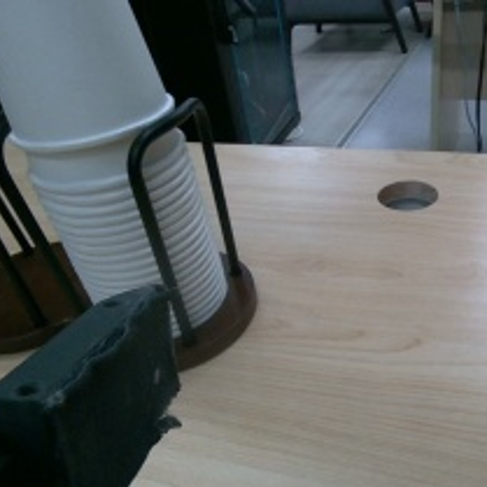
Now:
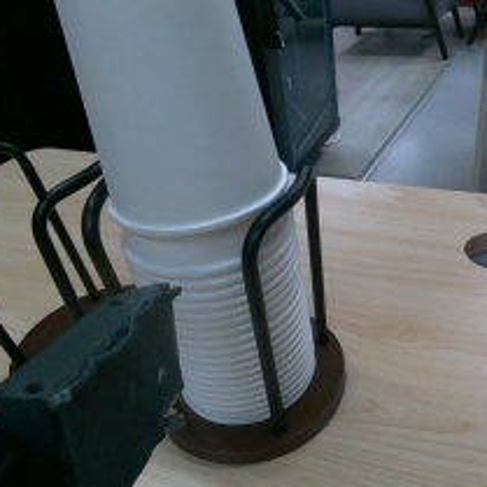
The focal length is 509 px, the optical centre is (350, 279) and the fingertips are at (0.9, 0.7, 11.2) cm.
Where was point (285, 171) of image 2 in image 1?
[171, 100]
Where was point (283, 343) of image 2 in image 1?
[183, 261]
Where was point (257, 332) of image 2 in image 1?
[154, 247]
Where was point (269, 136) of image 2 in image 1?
[150, 67]
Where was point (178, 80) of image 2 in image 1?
[52, 8]
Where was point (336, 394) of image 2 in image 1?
[245, 316]
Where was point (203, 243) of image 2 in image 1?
[92, 159]
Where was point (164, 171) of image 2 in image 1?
[49, 90]
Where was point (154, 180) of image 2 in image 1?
[42, 100]
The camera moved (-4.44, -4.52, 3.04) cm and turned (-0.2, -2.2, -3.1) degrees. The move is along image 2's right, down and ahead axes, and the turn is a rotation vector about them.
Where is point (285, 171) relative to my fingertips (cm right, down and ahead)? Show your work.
Match in image 1: (171, 100)
Lens distortion: small
Corrected for the turn = (171, 100) rotated by (0.2, 2.2, 3.1) degrees = (202, 91)
Disparity in x = 202 - 285 = -83 px
Pixels from centre = 202 - 350 = -148 px
Depth = (focal length * move right - pixels from centre * move ahead) / disparity = (509 * (-4.44) - (-148) * 3.04) / (-83) = (-2259.96 - (-449.92)) / (-83) = -1810.04 / (-83) = 21.8 cm
Right of the camera = (x - centre x) * depth / focal length = (285 - 350) * 21.8 / 509 = -2.8 cm
Down from the camera = (y - centre y) * depth / focal length = (171 - 279) * 21.8 / 509 = -4.6 cm
Offset = (right, down, depth) - fingertips = (-2.8, -4.6, 21.8) - (0.9, 0.7, 11.2) = (-3.7, -5.3, 10.6) cm
Between the fingers? no
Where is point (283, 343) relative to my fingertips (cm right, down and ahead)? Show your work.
Match in image 1: (183, 261)
Lens distortion: small
Corrected for the turn = (183, 261) rotated by (0.2, 2.2, 3.1) degrees = (206, 251)
Disparity in y = 251 - 343 = -92 px
Pixels from centre = 251 - 279 = -28 px
Depth = (focal length * move down - pixels from centre * move ahead) / disparity = (509 * (-4.52) - (-28) * 3.04) / (-92) = (-2300.68 - (-85.12)) / (-92) = -2215.56 / (-92) = 24.1 cm
Right of the camera = (x - centre x) * depth / focal length = (283 - 350) * 24.1 / 509 = -3.2 cm
Down from the camera = (y - centre y) * depth / focal length = (343 - 279) * 24.1 / 509 = 3.0 cm
Offset = (right, down, depth) - fingertips = (-3.2, 3.0, 24.1) - (0.9, 0.7, 11.2) = (-4.1, 2.3, 12.9) cm
Between the fingers? no
